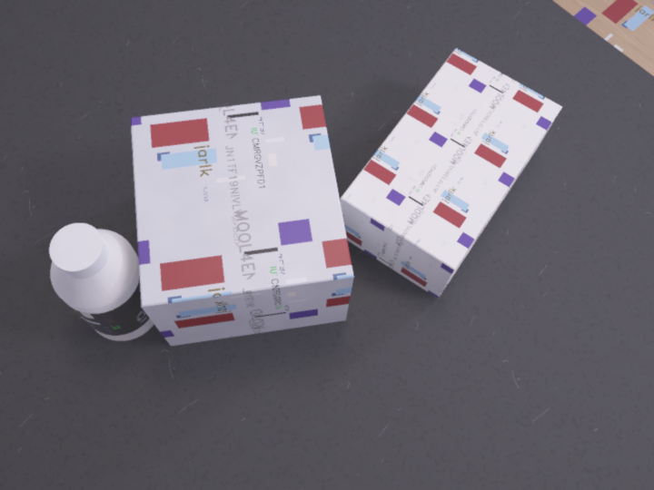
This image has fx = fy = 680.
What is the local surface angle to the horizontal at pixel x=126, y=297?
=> 89 deg
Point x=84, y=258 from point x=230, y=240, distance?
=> 0.084 meters
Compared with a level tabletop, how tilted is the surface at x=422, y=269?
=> 90 deg
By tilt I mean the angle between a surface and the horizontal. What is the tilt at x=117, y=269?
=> 59 deg
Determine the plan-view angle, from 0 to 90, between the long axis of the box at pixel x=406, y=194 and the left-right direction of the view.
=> 55 deg
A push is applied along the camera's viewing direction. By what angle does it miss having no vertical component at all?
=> 67 deg
